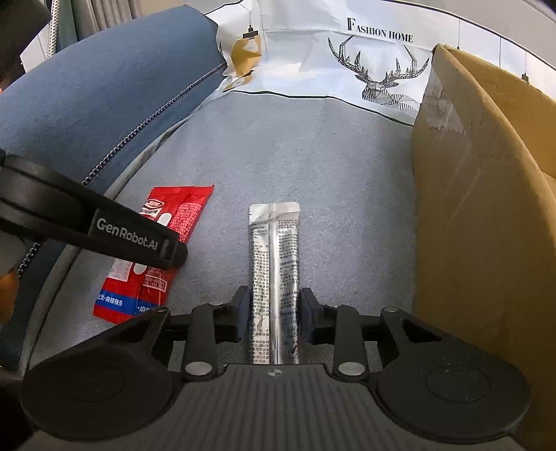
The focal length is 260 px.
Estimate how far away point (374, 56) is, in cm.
37.0
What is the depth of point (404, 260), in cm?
18.6
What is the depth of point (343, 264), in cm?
18.7
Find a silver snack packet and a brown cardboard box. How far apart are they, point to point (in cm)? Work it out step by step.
Silver snack packet: pixel (273, 223), depth ≈ 17.7 cm
Brown cardboard box: pixel (483, 138), depth ≈ 9.7 cm
Gap across the image ≈ 11.9 cm
Depth gap = 17.7 - 9.7 = 8.0 cm
Total distance = √(gap across the image² + depth gap²) = √(11.9² + 8.0²) = 14.3 cm
